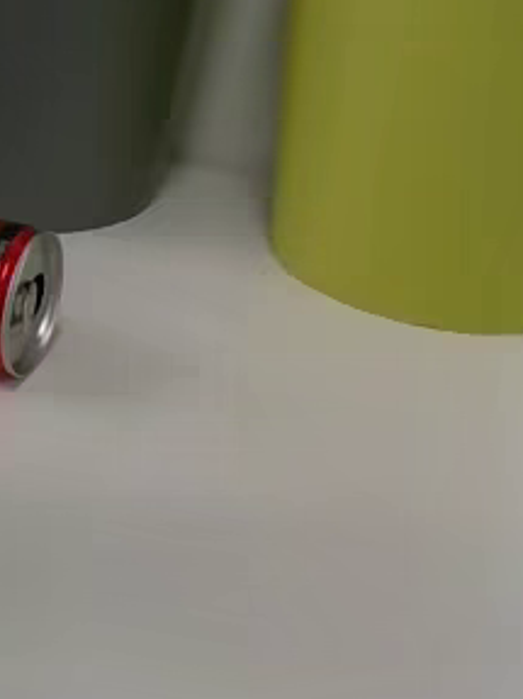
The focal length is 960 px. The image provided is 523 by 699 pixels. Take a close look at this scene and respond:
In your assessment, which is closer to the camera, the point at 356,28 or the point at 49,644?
the point at 49,644

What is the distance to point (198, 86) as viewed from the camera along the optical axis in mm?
569

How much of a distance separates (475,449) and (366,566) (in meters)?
0.09

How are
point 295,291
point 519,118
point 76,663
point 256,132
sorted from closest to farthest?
point 76,663
point 519,118
point 295,291
point 256,132

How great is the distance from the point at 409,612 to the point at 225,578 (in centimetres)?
5.1

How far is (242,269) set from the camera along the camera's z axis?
46.1 cm

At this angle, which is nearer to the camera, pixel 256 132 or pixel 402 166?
pixel 402 166

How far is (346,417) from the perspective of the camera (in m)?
0.35

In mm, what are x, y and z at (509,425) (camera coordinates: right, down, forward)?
(94, 29, 367)

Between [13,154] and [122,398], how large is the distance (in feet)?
0.52

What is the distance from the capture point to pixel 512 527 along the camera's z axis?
0.31m

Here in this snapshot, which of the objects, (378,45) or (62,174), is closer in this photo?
(378,45)

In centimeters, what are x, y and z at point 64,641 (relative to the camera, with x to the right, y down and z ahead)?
(-4.8, 7.2, 23.1)

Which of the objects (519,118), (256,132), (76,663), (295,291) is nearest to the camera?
(76,663)

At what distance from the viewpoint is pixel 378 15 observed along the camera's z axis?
0.38 metres

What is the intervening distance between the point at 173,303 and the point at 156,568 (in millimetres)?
174

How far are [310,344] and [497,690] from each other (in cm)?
18.4

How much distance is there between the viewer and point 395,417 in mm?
357

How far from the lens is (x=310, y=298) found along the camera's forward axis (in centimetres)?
44.4

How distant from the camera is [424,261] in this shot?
0.42 m

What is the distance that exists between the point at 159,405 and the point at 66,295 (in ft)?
0.30

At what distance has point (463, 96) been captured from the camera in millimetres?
383

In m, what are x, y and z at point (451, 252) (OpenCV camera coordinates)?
(0.081, -0.042, 0.416)
